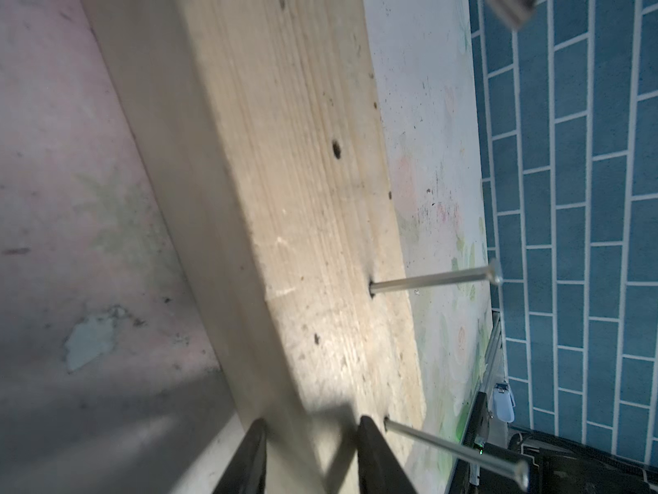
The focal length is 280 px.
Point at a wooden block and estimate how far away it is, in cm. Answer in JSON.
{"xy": [244, 83], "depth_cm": 6.6}
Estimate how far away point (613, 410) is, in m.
0.510
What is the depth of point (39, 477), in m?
0.066
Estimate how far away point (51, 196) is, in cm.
6.7
